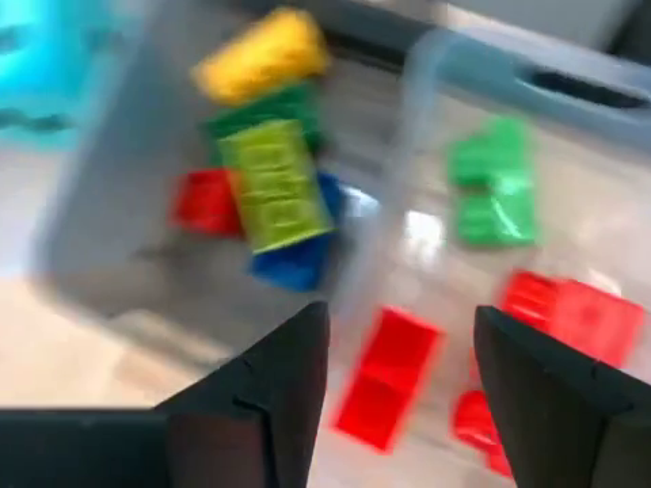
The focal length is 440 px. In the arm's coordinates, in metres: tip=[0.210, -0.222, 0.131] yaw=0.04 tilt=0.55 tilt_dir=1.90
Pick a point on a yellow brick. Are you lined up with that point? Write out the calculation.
Yellow brick: at (277, 54)
Spot straight below the gripper: (418, 319)
Error right in the image ≈ -0.074 m
Error up in the image ≈ 0.143 m
Image right, in the arm's axes = (cos(yaw), sin(yaw)) = (cos(0.04), sin(0.04)) = (0.999, 0.040)
Image up, in the arm's axes = (-sin(yaw), cos(yaw)) = (-0.040, 0.999)
Move = error right × image right + error up × image up = -0.074 × (0.999, 0.040) + 0.143 × (-0.040, 0.999) = (-0.080, 0.140) m
Target = tip + move = (0.210, -0.222) + (-0.080, 0.140) = (0.130, -0.082) m
Length of the move = √((-0.080)² + 0.140²) = 0.161 m
Lined up (within 0.02 m)? 0.161 ≥ 0.02, so no
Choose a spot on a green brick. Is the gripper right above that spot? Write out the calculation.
Green brick: at (289, 102)
Spot straight below the gripper: (418, 319)
Error right in the image ≈ -0.068 m
Error up in the image ≈ 0.118 m
Image right, in the arm's axes = (cos(yaw), sin(yaw)) = (cos(0.04), sin(0.04)) = (0.999, 0.040)
Image up, in the arm's axes = (-sin(yaw), cos(yaw)) = (-0.040, 0.999)
Move = error right × image right + error up × image up = -0.068 × (0.999, 0.040) + 0.118 × (-0.040, 0.999) = (-0.073, 0.115) m
Target = tip + move = (0.210, -0.222) + (-0.073, 0.115) = (0.137, -0.107) m
Length of the move = √((-0.073)² + 0.115²) = 0.136 m
Lined up (within 0.02 m)? 0.136 ≥ 0.02, so no
